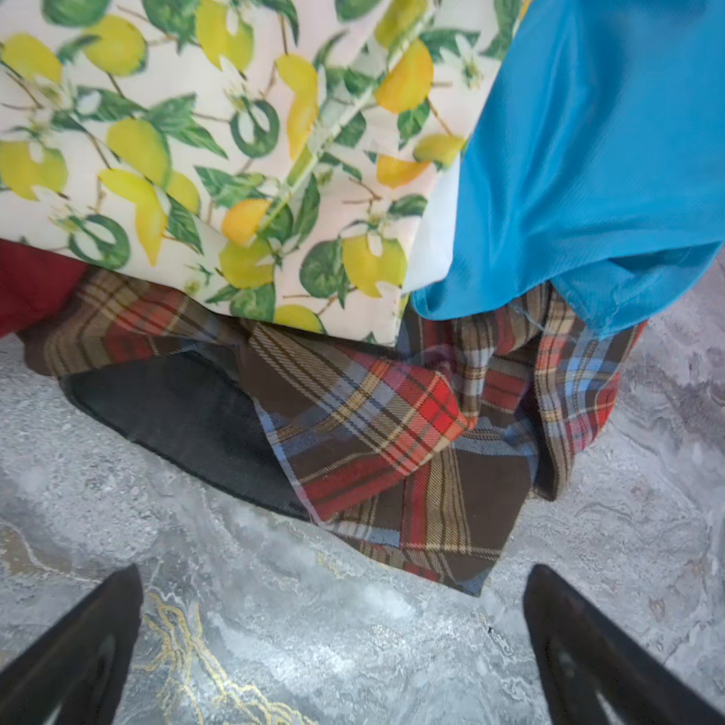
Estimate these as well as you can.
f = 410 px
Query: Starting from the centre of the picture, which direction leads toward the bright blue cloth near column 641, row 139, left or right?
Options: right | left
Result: right
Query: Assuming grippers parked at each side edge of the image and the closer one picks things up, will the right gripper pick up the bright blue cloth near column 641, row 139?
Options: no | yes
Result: yes
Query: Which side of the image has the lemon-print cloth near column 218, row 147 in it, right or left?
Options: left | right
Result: left
